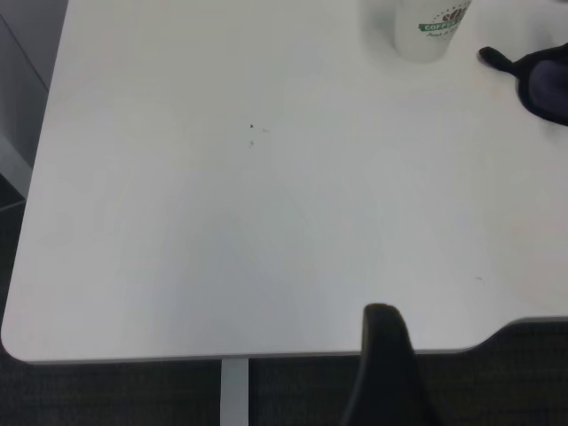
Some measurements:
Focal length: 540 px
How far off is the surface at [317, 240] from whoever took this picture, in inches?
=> About 20.1 inches.
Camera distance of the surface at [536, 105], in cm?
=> About 57.1 centimetres.
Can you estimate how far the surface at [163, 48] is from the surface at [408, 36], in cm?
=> About 27.2 centimetres.
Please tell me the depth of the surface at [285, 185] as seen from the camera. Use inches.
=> About 21.2 inches.
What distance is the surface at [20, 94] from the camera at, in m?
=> About 0.624 metres.
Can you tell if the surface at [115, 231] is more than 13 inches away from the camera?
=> Yes.
